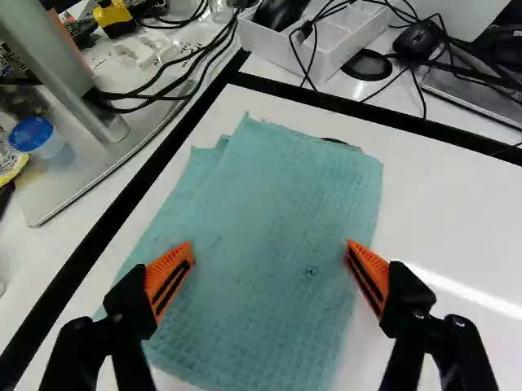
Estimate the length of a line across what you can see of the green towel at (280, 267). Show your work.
True size ≈ 20.1 cm
Edges: (147, 229), (354, 288)
Apparent size = √((354 − 147)² + (288 − 229)²) = 215 px
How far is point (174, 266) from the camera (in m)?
0.148
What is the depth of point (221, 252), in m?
0.180
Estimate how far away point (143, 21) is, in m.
0.467
